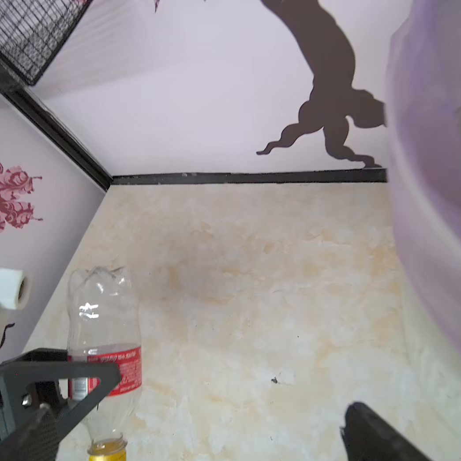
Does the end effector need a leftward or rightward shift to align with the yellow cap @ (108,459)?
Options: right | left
left
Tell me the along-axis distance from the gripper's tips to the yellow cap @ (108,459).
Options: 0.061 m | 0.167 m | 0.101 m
0.061 m
